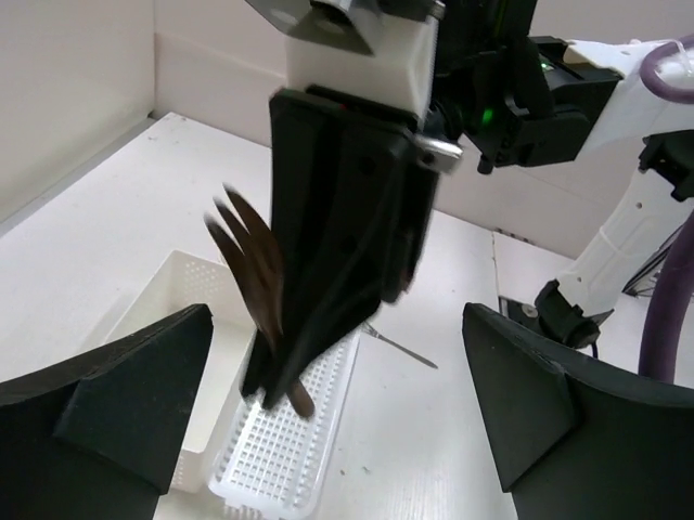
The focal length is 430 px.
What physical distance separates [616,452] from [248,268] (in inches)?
4.09

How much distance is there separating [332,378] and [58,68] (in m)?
0.55

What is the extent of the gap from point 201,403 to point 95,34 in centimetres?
55.0

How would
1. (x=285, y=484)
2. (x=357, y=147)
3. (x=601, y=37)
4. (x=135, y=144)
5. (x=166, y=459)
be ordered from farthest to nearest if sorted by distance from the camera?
(x=135, y=144) → (x=601, y=37) → (x=285, y=484) → (x=357, y=147) → (x=166, y=459)

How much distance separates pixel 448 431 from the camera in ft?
1.72

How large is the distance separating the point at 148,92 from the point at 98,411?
872mm

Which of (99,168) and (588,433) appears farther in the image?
(99,168)

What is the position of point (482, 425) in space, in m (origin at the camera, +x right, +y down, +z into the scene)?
(0.170, 0.205, 0.544)

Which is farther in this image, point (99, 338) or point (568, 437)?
point (99, 338)

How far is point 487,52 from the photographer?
20.7cm

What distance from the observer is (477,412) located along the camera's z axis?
21.87 inches

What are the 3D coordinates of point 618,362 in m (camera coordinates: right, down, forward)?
(0.448, 0.161, 0.700)

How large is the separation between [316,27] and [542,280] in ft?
2.53

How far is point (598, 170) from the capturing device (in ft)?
2.52

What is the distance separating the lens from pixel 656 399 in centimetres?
6.3

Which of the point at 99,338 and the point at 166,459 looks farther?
the point at 99,338

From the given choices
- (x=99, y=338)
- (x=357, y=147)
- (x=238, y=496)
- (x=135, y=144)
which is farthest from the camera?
(x=135, y=144)

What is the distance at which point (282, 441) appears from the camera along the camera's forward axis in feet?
1.48

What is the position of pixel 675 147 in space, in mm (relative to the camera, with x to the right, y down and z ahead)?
(308, -112, 398)

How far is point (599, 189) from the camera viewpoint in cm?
78.9

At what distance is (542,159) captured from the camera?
243mm

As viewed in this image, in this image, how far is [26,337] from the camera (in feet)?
1.48

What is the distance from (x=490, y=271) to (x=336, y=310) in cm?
65.2

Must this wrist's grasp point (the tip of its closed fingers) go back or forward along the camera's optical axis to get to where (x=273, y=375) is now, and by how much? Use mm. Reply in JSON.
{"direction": "forward", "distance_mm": 23}

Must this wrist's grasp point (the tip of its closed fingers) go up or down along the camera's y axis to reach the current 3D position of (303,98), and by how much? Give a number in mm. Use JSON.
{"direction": "up", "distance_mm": 78}

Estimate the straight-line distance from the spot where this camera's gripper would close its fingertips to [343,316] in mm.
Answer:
49

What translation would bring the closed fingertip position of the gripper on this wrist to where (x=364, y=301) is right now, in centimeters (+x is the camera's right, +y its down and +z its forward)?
(1.3, 0.1, 5.3)
